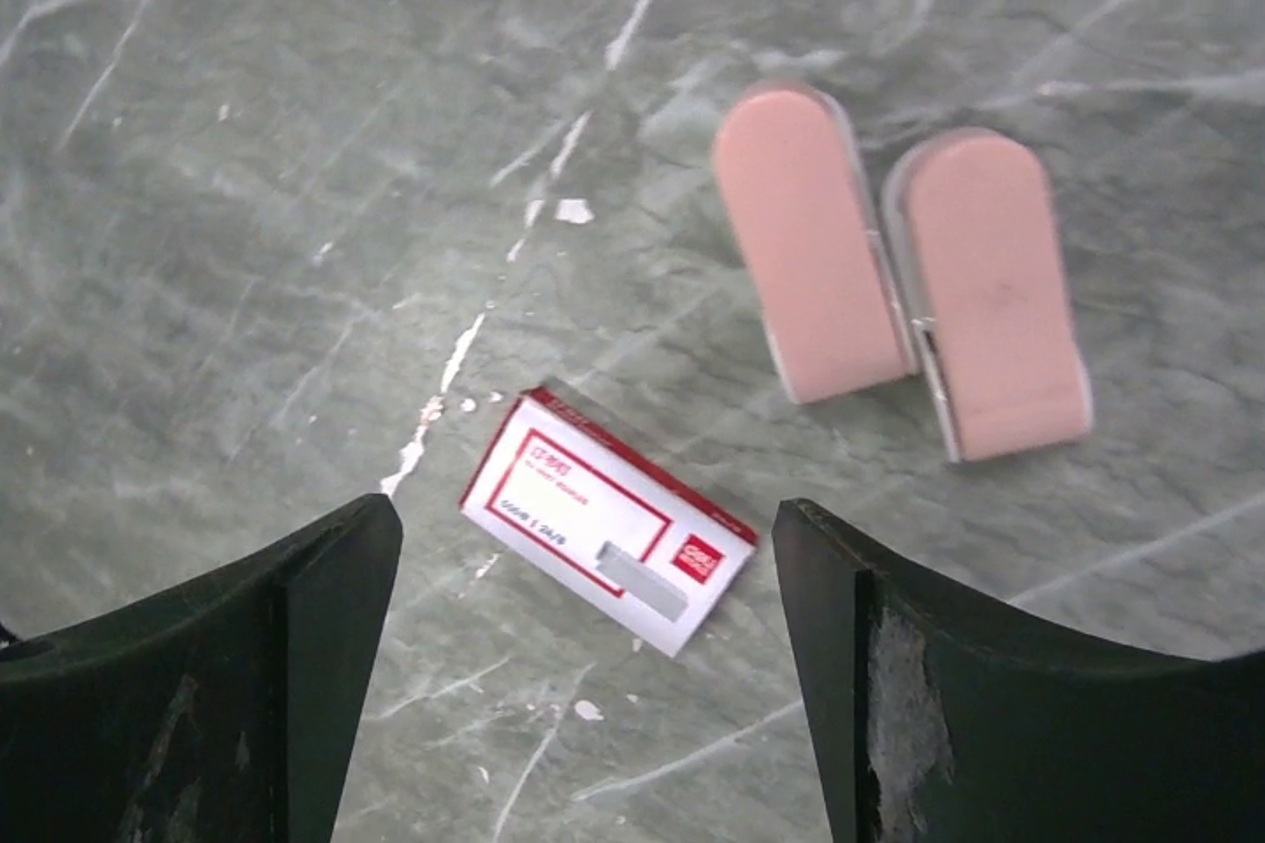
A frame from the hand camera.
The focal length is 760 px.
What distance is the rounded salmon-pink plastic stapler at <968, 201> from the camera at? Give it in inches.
about 5.0 inches
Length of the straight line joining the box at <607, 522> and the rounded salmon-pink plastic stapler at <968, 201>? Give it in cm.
about 11.1 centimetres
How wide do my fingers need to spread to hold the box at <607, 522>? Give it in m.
about 0.041 metres
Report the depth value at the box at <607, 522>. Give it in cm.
about 19.5 centimetres
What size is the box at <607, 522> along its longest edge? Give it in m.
about 0.070 metres
